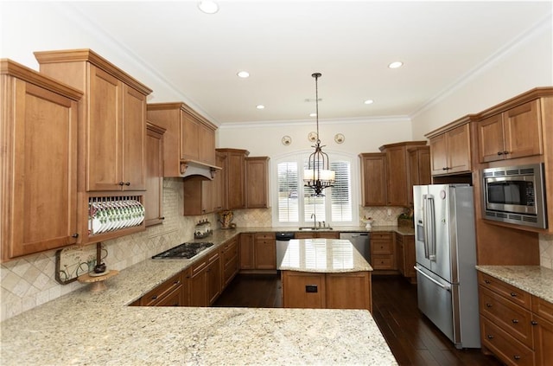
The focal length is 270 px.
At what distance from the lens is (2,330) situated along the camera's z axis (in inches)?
62.7

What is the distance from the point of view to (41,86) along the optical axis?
161 cm

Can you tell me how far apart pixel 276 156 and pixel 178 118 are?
322cm

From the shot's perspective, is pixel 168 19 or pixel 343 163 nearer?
pixel 168 19

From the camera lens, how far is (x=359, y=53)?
3.14 metres

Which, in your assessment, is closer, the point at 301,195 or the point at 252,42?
the point at 252,42

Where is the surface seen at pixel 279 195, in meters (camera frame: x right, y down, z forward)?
(0.07, 0.28, 6.30)

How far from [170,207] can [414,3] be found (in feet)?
12.1

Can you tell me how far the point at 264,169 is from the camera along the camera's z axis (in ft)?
19.9

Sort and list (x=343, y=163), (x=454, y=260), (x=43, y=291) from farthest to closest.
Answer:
(x=343, y=163)
(x=454, y=260)
(x=43, y=291)

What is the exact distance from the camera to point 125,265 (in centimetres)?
293

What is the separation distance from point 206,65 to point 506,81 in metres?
3.56

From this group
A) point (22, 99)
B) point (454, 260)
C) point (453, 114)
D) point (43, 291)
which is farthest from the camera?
point (453, 114)

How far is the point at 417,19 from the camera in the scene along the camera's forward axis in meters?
2.53

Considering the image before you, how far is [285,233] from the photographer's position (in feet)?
18.4

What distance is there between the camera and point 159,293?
2.51 meters

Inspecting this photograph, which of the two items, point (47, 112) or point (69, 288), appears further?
point (69, 288)

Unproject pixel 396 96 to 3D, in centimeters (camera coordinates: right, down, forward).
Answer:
(208, -150, 470)

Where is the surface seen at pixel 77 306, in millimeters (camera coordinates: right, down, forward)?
(-1436, 891, 1948)

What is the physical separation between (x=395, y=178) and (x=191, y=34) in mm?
4493

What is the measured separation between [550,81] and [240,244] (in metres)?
5.14

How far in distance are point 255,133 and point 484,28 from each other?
4.52 meters

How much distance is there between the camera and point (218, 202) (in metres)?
5.25
